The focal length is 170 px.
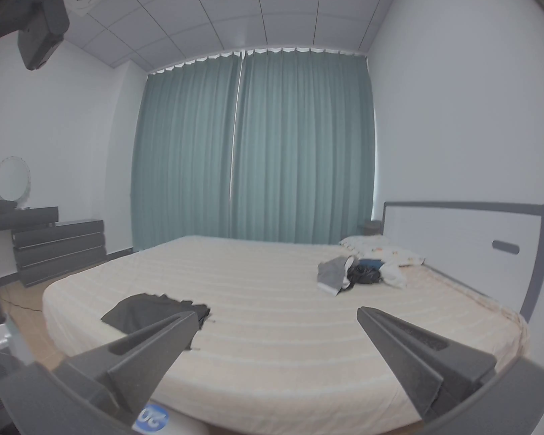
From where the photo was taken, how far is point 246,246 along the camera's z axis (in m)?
1.49

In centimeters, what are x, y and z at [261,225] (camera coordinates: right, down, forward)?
(-12.2, 9.5, 203.8)

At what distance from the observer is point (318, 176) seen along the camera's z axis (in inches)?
75.78

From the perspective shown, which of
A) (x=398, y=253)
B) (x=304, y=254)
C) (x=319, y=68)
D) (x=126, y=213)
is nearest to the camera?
(x=398, y=253)

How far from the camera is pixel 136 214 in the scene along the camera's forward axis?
85.96 inches

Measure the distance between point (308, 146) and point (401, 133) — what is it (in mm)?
986

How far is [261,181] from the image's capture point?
199.4cm

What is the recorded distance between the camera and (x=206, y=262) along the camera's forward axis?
992 millimetres

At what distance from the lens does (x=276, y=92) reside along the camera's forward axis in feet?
6.20

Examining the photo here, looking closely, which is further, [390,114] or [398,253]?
[390,114]

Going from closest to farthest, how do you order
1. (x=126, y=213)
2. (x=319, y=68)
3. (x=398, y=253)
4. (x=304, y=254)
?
(x=398, y=253), (x=304, y=254), (x=319, y=68), (x=126, y=213)

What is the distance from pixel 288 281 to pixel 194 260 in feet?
1.98

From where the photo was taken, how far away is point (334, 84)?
1.80 meters

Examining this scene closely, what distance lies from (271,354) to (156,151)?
105.70 inches

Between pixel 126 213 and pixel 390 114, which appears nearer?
pixel 390 114

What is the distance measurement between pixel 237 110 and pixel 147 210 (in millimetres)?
1831

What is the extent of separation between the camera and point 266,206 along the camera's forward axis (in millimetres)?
2014

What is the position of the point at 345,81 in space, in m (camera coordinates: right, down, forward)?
(0.921, -1.719, 1.774)

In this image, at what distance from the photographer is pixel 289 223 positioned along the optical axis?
2.00m

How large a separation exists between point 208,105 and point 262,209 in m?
1.55

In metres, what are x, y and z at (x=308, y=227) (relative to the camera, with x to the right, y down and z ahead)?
(0.426, 0.111, 1.983)

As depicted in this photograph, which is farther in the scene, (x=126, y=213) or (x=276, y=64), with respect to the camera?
(x=126, y=213)

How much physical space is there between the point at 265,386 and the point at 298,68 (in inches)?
109.68
